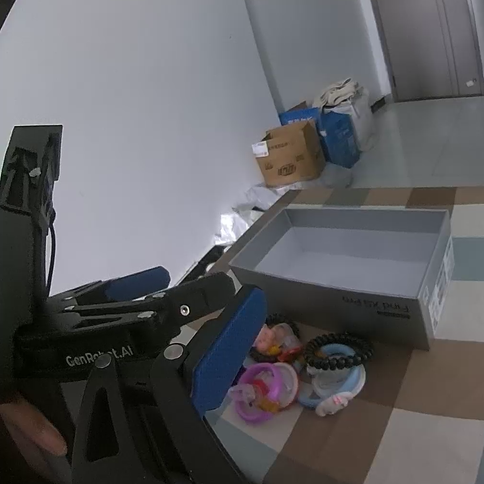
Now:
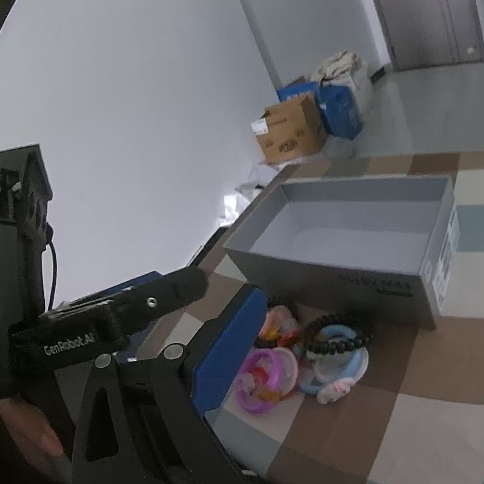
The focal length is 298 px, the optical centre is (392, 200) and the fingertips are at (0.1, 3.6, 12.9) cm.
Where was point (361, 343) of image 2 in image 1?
[360, 360]
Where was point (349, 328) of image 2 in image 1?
[348, 347]
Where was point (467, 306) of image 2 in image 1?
[460, 330]
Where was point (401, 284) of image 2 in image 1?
[400, 306]
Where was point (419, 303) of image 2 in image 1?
[416, 325]
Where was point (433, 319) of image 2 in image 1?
[428, 341]
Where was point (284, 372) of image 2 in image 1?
[284, 385]
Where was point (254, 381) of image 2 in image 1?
[254, 392]
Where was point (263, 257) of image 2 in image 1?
[267, 276]
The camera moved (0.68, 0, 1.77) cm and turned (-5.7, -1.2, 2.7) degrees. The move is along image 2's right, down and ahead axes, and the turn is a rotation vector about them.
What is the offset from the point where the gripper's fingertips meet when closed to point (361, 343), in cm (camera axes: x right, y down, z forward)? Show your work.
Match in image 1: (360, 360)
Lens distortion: too large to triangulate
Depth by eye ~ 17.7 cm
Right of the camera ~ -2.0 cm
Down from the camera ~ 9.3 cm
Offset = (right, down, depth) - fingertips = (-2.0, 9.3, 17.7) - (0.1, 3.6, 12.9) = (-2.1, 5.7, 4.8) cm
Is that point where the fingertips would close? no
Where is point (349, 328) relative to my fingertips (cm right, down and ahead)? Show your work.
Match in image 1: (348, 347)
Lens distortion: too large to triangulate
Depth by eye ~ 19.5 cm
Right of the camera ~ -3.0 cm
Down from the camera ~ 9.0 cm
Offset = (right, down, depth) - fingertips = (-3.0, 9.0, 19.5) - (0.1, 3.6, 12.9) = (-3.1, 5.4, 6.6) cm
Is that point where the fingertips would close? no
